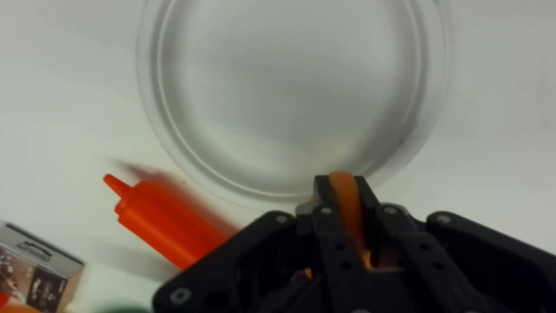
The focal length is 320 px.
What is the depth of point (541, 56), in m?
0.178
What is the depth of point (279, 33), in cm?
19.3
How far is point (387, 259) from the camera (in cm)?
11.2
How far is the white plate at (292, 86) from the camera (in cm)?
20.4
